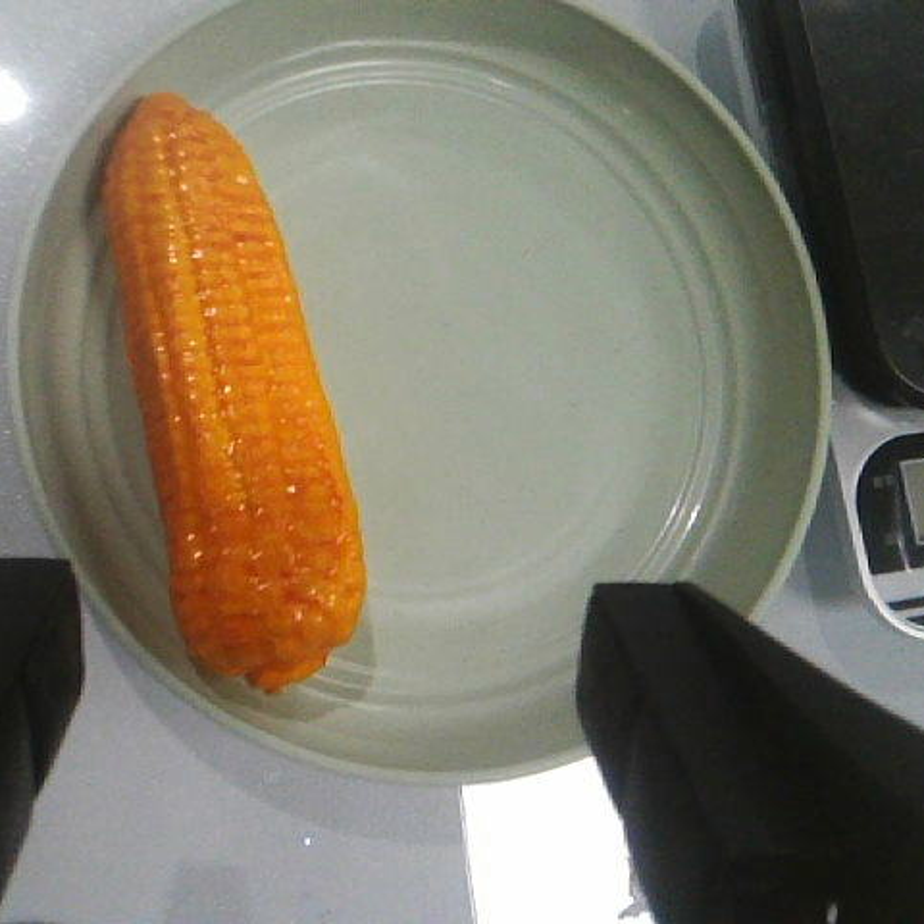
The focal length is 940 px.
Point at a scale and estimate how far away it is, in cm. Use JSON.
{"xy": [851, 77], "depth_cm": 24.1}
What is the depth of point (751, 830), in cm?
7.2
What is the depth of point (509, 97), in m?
0.258
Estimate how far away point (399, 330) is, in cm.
24.4
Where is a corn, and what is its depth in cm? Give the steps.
Location: (256, 505)
Edge pixels: (182, 98), (287, 684)
Apparent size = √((287 − 182)² + (684 − 98)²) = 595 px
True size ≈ 13.4 cm
Depth = focal length × true size / apparent size = 940 × 13.4 / 595 = 21.2 cm
